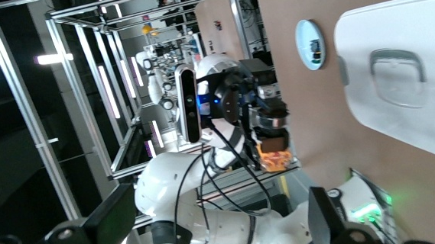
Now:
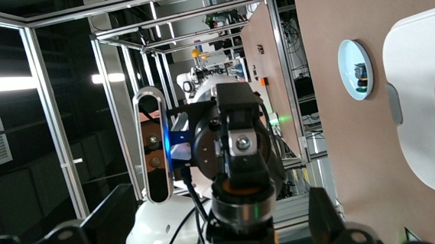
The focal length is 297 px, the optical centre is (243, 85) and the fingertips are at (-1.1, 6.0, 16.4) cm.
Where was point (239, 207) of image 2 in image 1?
[273, 120]
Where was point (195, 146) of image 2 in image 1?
[221, 102]
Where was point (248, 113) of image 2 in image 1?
[267, 76]
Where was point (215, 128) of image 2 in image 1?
[234, 89]
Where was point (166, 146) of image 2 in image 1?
[198, 104]
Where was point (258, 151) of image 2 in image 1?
[276, 95]
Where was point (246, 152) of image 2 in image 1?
[270, 96]
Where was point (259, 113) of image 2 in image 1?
[273, 76]
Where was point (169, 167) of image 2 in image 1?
[200, 118]
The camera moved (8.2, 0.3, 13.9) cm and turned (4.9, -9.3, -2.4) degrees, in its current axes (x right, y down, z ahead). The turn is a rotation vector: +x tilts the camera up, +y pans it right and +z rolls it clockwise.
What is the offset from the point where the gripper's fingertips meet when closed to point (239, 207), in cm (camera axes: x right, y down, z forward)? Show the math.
Match in image 1: (273, 120)
Lens distortion: small
Corrected for the turn = (273, 120) rotated by (-4.9, 9.3, 2.4) degrees = (322, 150)
Disparity in x = 322 - 239 = 83 px
Pixels from centre = 322 - 243 = 79 px
Depth = (focal length * move right - pixels from centre * move ahead) / disparity = (297 * 8.2 - 79 * 13.9) / 83 = (2435.4 - 1098.1) / 83 = 1337.3 / 83 = 16.1 cm
Right of the camera = (x - centre x) * depth / focal length = (239 - 243) * 16.1 / 297 = -0.2 cm
Down from the camera = (y - centre y) * depth / focal length = (207 - 85) * 16.1 / 297 = 6.6 cm
From the fingertips = (right, down, depth) - fingertips = (-0.2, 6.6, 16.1) - (-1.1, 6.0, 16.4) = (0.9, 0.6, -0.3) cm
Would closing now pinch that exact spot? yes
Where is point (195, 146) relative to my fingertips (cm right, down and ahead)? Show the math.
Match in image 1: (221, 102)
Lens distortion: small
Corrected for the turn = (221, 102) rotated by (-4.9, 9.3, 2.4) degrees = (268, 128)
Disparity in x = 268 - 195 = 73 px
Pixels from centre = 268 - 243 = 25 px
Depth = (focal length * move right - pixels from centre * move ahead) / disparity = (297 * 8.2 - 25 * 13.9) / 73 = (2435.4 - 347.5) / 73 = 2087.9 / 73 = 28.6 cm
Right of the camera = (x - centre x) * depth / focal length = (195 - 243) * 28.6 / 297 = -4.6 cm
Down from the camera = (y - centre y) * depth / focal length = (146 - 85) * 28.6 / 297 = 5.9 cm
From the fingertips = (right, down, depth) - fingertips = (-4.6, 5.9, 28.6) - (-1.1, 6.0, 16.4) = (-3.5, -0.1, 12.2) cm
Would closing now pinch that exact spot? no
